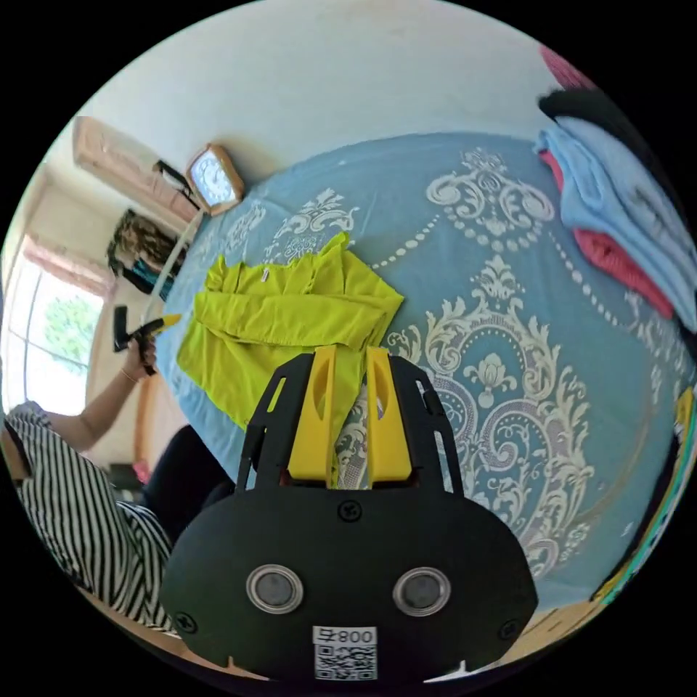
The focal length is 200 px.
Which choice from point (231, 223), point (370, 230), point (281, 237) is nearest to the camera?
point (370, 230)

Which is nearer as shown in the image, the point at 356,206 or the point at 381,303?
the point at 381,303

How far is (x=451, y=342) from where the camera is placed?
0.761 ft

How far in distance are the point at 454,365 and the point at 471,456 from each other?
4.29 inches

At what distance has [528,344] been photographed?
18.6cm

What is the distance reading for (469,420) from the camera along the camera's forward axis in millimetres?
202

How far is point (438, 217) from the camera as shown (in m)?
0.281

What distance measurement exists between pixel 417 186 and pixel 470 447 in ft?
1.500

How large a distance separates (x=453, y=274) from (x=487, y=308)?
6.9 cm

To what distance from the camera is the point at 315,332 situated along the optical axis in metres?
0.297

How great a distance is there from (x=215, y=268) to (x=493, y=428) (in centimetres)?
72.7

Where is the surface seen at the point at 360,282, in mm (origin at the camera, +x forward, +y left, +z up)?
(287, -16, 104)

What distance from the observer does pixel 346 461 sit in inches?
9.81

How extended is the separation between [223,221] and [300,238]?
0.683 m

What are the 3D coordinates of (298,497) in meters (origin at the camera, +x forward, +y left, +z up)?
(0.047, 0.014, -0.040)

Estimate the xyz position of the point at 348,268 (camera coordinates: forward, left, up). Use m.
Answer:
(0.294, 0.003, 0.127)

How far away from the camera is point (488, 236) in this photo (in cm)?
23.6

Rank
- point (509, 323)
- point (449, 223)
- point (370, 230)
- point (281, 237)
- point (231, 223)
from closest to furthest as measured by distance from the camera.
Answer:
point (509, 323)
point (449, 223)
point (370, 230)
point (281, 237)
point (231, 223)

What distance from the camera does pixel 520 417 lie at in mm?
175

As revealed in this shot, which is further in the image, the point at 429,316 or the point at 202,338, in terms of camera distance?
the point at 202,338

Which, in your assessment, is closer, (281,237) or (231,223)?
(281,237)

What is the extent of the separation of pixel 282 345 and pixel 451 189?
428mm

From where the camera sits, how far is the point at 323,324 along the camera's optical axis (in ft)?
0.958
